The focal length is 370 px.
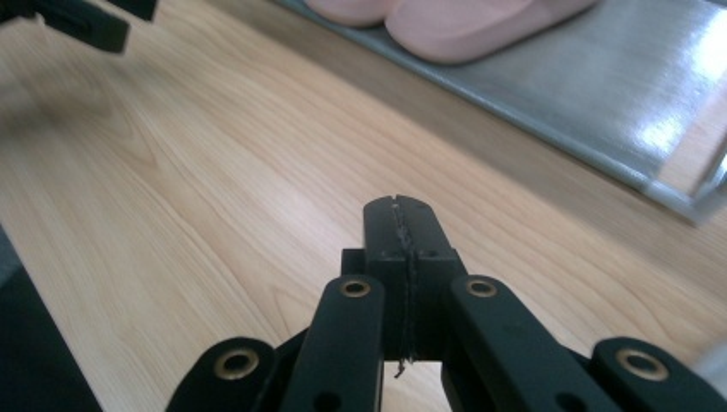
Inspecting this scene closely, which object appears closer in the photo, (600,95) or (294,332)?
(294,332)

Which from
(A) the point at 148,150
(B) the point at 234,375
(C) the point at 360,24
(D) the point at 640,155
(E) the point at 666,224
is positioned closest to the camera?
(B) the point at 234,375

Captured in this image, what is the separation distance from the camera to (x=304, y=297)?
21.4cm

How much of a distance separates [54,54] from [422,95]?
1.176 feet

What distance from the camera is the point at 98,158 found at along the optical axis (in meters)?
0.281

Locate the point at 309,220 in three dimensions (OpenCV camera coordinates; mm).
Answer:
(-34, 10, 242)

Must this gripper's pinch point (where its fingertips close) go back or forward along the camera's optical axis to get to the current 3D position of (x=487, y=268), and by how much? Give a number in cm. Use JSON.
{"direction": "forward", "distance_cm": 10.5}

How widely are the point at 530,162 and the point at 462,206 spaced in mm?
62

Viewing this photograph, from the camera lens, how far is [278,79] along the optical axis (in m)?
0.320

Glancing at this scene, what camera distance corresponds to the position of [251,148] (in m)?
0.279

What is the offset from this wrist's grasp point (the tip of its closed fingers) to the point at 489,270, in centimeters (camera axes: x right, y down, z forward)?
(6.5, 3.1, 10.4)

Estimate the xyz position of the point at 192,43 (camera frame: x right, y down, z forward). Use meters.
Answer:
(-0.163, -0.155, 0.357)

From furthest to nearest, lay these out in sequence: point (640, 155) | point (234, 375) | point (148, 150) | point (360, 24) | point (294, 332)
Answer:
1. point (360, 24)
2. point (148, 150)
3. point (640, 155)
4. point (294, 332)
5. point (234, 375)

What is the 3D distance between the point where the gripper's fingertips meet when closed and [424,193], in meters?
0.140

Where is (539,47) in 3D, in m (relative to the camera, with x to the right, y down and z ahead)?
(0.152, -0.136, 0.319)

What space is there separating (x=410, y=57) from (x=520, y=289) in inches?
8.13

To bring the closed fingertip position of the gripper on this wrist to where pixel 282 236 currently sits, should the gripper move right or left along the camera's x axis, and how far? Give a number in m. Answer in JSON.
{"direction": "left", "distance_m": 0.060}

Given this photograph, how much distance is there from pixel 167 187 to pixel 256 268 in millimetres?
97

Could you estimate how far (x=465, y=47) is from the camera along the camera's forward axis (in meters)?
0.295

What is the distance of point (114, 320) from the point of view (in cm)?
21.2

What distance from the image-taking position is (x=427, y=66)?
0.306 m

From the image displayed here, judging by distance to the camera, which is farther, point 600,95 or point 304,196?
point 600,95

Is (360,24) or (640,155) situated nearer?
(640,155)

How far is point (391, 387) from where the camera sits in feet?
0.610

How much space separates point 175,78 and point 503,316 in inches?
13.86

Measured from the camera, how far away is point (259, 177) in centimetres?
26.3

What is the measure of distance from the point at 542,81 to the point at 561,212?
0.399 feet
